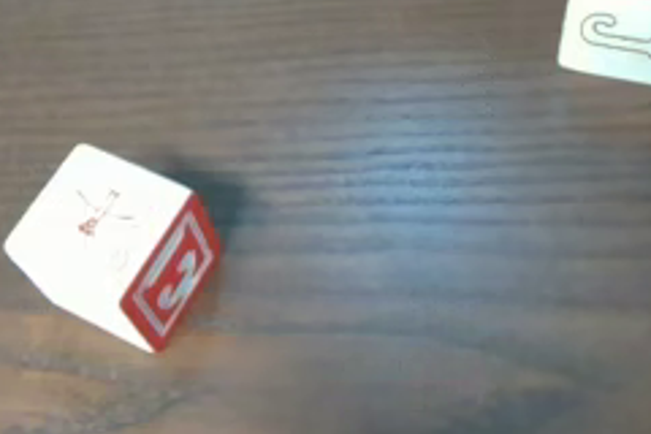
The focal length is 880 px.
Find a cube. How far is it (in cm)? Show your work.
Position in the image: (115, 242)
Edges: (38, 194), (194, 292)
Size in the image = √((194 - 38)² + (292 - 194)²) = 184 px
Actual size ≈ 4.0 cm
Depth = focal length · actual size / size in the image = 880 · 4.0 / 184 = 19.1 cm
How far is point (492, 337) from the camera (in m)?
0.192
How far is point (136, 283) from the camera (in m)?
0.178
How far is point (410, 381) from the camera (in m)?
0.190
